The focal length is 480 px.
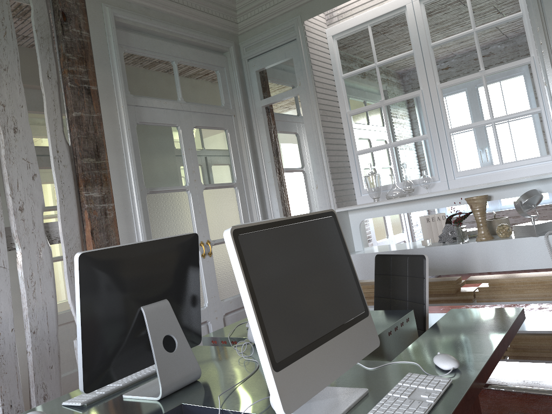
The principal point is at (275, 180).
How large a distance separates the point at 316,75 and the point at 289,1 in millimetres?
595

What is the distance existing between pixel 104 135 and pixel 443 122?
2.28 meters

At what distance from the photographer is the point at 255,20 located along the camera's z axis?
3849mm

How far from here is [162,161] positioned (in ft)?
10.6

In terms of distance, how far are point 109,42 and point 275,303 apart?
95.1 inches

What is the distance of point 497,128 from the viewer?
321 centimetres

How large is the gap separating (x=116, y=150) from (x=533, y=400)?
9.05ft

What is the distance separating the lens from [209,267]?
337 cm

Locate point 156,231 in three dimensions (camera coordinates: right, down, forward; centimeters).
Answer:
(-77, 33, 308)

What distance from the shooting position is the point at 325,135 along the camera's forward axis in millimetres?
3610

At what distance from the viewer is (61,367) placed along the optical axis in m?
3.94

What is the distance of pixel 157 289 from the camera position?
158 centimetres

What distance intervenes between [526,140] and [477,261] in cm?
86

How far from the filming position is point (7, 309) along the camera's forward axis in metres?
2.28

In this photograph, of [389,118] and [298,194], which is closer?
[389,118]

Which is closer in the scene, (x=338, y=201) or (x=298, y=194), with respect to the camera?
(x=338, y=201)

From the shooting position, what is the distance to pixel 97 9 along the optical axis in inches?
116

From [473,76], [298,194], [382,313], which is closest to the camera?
[382,313]

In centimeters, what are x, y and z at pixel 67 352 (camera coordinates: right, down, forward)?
(-175, 144, 400)

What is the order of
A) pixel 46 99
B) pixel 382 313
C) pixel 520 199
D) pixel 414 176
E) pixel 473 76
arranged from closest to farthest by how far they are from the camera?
pixel 382 313
pixel 46 99
pixel 520 199
pixel 473 76
pixel 414 176

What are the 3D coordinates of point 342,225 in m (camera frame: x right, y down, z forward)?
(0.50, 0.34, 3.59)

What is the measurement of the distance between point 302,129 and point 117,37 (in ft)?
6.89

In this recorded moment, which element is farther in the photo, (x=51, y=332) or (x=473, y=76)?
(x=473, y=76)
